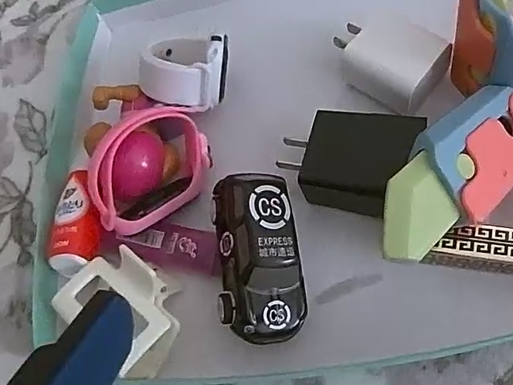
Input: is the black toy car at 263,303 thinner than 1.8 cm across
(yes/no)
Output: no
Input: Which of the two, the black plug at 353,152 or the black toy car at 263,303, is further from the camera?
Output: black plug
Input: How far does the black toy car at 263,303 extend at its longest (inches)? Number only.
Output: 2.7
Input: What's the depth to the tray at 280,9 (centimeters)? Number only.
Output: 28.4
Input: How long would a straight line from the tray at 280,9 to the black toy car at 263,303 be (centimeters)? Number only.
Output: 18.2
